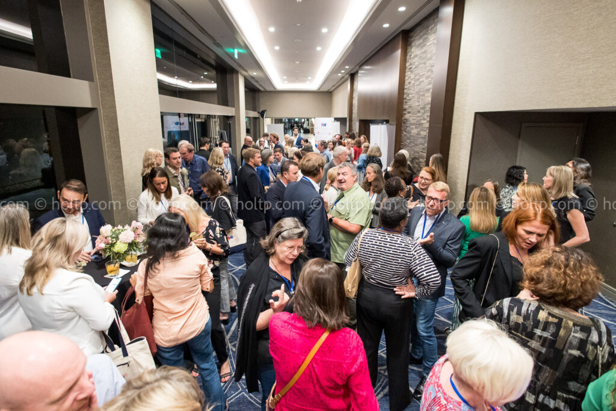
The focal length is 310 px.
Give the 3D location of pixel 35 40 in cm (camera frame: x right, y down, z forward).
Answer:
(-303, -183, 342)

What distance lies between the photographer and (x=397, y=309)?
2119mm

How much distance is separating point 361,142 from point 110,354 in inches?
315

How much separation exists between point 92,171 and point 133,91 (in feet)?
4.14

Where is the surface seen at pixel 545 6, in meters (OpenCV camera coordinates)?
(2.52, -2.11, 3.27)

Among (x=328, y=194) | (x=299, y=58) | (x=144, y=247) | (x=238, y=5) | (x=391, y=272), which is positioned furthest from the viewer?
(x=299, y=58)

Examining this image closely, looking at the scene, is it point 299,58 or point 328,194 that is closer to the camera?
point 328,194

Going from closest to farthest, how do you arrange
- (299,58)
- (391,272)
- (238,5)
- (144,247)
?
(391,272) → (144,247) → (238,5) → (299,58)

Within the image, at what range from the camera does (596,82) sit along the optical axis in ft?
8.88

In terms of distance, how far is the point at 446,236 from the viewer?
8.29 feet

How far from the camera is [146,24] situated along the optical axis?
15.7 ft

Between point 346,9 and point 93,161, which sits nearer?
point 93,161

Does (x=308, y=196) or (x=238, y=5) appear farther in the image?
(x=238, y=5)

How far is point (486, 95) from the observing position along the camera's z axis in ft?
14.1

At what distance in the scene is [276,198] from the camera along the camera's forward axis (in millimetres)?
3859

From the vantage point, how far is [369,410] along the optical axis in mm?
1366

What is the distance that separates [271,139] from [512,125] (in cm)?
763

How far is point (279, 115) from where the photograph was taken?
71.5 ft

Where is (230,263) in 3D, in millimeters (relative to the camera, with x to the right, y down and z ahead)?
(-1213, 908, 4805)

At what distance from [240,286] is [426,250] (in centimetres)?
153

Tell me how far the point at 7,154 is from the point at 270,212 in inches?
110

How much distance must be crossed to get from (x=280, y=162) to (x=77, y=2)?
482 cm

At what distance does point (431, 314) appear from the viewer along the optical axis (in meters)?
2.57
